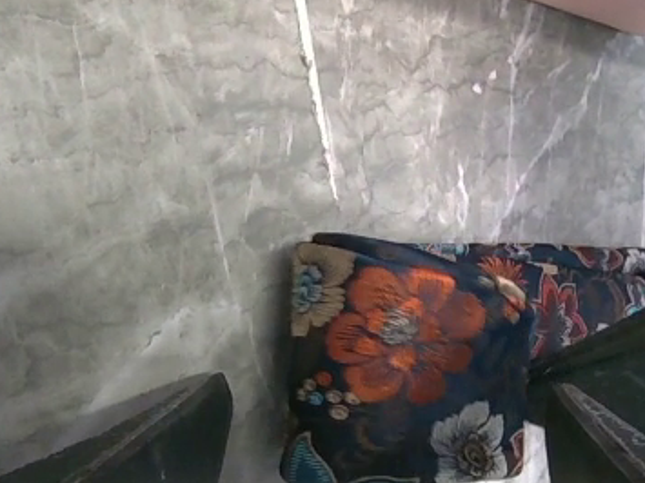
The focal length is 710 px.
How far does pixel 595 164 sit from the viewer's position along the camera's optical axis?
27.7 centimetres

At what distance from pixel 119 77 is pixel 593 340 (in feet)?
0.399

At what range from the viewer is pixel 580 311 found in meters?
0.234

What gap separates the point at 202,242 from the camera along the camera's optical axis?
6.23 inches

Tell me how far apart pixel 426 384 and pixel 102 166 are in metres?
0.081

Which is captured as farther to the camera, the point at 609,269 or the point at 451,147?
the point at 609,269

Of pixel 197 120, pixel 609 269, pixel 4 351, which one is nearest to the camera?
pixel 4 351

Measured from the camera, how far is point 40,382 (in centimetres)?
13.3

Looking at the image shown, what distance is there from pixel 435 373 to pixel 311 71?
81mm

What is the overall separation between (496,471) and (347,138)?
0.303 feet

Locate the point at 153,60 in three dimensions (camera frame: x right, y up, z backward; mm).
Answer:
(-34, 37, -156)

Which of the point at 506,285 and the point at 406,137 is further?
the point at 406,137

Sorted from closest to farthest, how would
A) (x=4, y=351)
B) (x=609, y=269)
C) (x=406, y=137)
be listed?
(x=4, y=351), (x=406, y=137), (x=609, y=269)

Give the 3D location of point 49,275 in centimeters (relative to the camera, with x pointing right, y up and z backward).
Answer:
(-5.0, -0.7, -13.7)

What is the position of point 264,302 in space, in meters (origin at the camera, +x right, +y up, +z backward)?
(-0.013, -0.014, -0.167)

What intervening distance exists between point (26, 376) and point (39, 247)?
23mm

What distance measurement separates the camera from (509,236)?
0.235m

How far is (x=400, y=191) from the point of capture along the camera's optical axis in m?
0.201

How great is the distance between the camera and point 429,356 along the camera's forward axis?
0.159 metres

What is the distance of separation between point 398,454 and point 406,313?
1.25 inches

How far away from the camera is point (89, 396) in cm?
13.9

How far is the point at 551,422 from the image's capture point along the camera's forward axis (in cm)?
13.7

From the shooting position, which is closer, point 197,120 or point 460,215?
point 197,120
